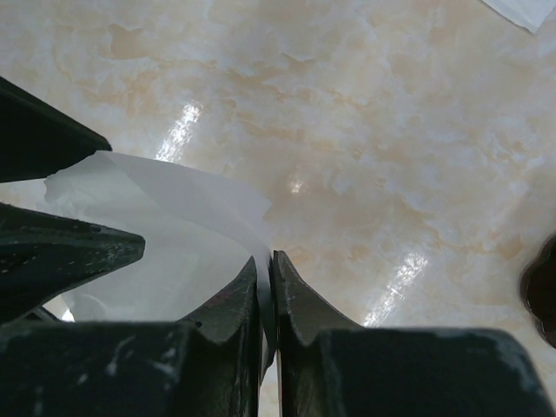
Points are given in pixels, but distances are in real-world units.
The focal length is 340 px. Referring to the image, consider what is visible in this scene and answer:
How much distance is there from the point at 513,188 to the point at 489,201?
19 millimetres

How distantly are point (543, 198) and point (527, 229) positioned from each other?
2.5 cm

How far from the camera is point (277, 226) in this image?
10.92 inches

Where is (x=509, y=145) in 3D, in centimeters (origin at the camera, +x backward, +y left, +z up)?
(-25.0, -17.2, 4.9)

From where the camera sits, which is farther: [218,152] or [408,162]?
[218,152]

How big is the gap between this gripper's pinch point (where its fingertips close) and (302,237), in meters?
0.128

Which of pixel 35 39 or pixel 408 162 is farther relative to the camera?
pixel 35 39

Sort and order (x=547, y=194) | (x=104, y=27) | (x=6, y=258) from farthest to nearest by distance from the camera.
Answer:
1. (x=104, y=27)
2. (x=547, y=194)
3. (x=6, y=258)

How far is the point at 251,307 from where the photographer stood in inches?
3.45

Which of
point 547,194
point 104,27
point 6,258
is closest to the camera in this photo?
point 6,258

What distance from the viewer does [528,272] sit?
25.2 centimetres

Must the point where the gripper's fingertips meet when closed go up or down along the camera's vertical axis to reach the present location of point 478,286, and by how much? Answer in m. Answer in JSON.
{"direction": "down", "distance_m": 0.037}

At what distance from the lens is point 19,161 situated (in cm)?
11.5

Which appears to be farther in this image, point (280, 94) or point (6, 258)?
point (280, 94)

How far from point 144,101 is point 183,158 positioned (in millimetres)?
60

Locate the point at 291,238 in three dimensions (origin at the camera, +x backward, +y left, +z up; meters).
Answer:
(-0.276, -0.011, -0.022)

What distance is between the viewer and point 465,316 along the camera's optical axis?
261mm

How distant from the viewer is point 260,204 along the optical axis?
275mm

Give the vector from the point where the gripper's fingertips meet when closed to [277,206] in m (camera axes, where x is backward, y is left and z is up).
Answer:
(-0.127, -0.003, 0.024)

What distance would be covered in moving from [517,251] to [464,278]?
43 mm

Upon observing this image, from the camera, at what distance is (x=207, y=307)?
85 mm

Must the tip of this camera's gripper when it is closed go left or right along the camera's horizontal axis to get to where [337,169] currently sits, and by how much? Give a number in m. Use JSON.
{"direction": "right", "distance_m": 0.051}

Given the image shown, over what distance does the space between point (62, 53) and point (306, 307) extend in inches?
12.97

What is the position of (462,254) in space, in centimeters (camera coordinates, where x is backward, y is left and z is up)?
(-25.9, -14.1, -3.3)

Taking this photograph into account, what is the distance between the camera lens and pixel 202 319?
0.251 feet

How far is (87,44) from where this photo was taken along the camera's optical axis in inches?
11.47

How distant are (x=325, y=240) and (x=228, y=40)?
0.589 feet
